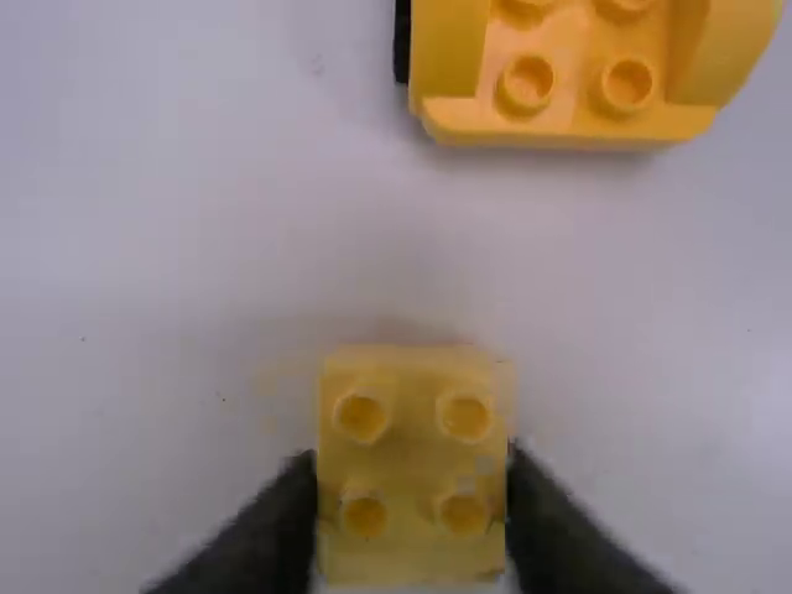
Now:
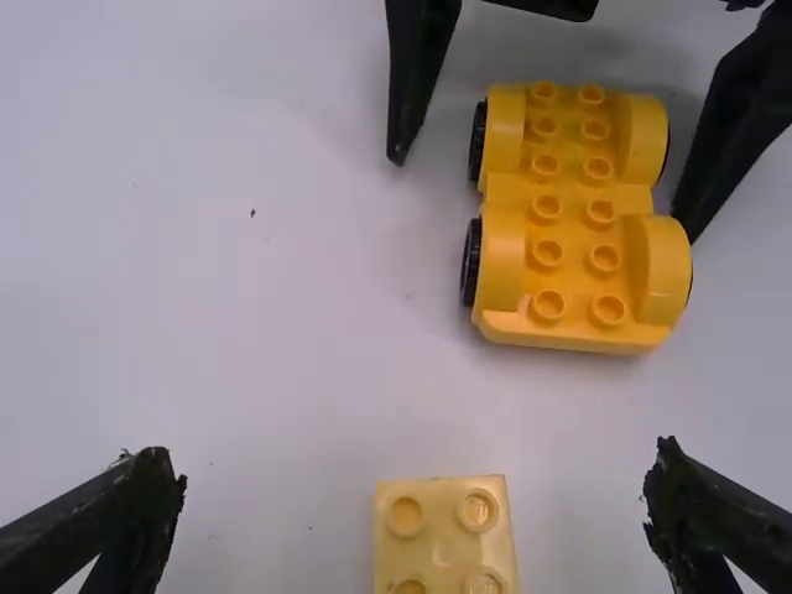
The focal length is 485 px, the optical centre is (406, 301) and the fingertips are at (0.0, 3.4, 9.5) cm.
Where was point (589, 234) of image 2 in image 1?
out of view
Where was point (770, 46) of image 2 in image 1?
out of view
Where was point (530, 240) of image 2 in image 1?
out of view
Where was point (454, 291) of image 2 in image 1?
[388, 55]
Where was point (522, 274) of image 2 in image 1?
[487, 25]
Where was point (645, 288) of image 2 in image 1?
[694, 45]
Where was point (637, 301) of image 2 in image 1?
[677, 68]
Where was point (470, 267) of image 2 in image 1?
[400, 22]
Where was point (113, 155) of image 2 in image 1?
out of view
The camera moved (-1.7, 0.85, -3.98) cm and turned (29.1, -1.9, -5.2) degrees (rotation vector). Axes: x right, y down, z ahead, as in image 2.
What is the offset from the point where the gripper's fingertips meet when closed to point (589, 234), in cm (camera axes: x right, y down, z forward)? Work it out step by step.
Match in image 1: out of view, so can't triangulate
Depth by eye ≈ 14.3 cm
Right of the camera = (x - centre x) · depth / focal length = (589 - 406) · 14.3 / 485 = 5.4 cm
Down from the camera = (y - centre y) · depth / focal length = (234 - 301) · 14.3 / 485 = -2.0 cm
Offset = (right, down, depth) - fingertips = (5.4, -2.0, 14.3) - (0.0, 3.4, 9.5) = (5.4, -5.4, 4.8) cm
Would the fingertips close on that exact spot? no
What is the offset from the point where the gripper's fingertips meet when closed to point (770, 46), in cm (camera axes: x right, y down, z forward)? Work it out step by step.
Match in image 1: out of view, so can't triangulate
Depth by eye ≈ 13.4 cm
Right of the camera ≈ 10.2 cm
Down from the camera ≈ -7.1 cm
Offset = (right, down, depth) - fingertips = (10.2, -7.1, 13.4) - (0.0, 3.4, 9.5) = (10.2, -10.5, 3.9) cm
Would the fingertips close on that exact spot? no
